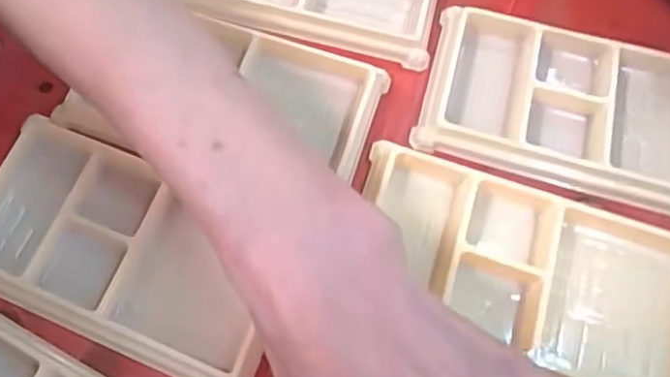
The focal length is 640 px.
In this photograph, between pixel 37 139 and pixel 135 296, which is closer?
pixel 135 296

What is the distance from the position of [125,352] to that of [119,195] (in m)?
0.068

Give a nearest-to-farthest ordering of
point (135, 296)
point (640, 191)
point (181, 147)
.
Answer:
point (181, 147)
point (135, 296)
point (640, 191)

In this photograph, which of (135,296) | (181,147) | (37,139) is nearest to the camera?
(181,147)

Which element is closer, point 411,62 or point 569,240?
point 569,240

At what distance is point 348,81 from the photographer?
30.3cm

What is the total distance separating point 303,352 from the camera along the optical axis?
18.7 centimetres

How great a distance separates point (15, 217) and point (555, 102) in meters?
0.241

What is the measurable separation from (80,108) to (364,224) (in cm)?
14.9

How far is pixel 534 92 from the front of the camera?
1.009ft

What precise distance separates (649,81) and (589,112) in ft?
0.133

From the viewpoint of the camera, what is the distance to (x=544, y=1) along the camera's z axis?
0.349 m

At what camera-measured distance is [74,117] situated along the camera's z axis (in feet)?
0.889

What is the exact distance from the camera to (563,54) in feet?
1.076

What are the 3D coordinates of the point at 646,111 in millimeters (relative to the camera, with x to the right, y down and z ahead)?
(139, -36, 329)

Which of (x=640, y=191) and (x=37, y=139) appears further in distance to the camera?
(x=640, y=191)

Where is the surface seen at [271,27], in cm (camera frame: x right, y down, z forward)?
(-3.1, -7.9, 31.2)

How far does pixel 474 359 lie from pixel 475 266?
7.1cm

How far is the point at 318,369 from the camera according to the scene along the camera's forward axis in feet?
0.616

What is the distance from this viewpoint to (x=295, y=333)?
18.6 cm

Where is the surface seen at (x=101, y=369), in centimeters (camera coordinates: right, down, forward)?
(-9.0, 7.0, 23.8)

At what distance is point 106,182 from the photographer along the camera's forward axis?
267 millimetres
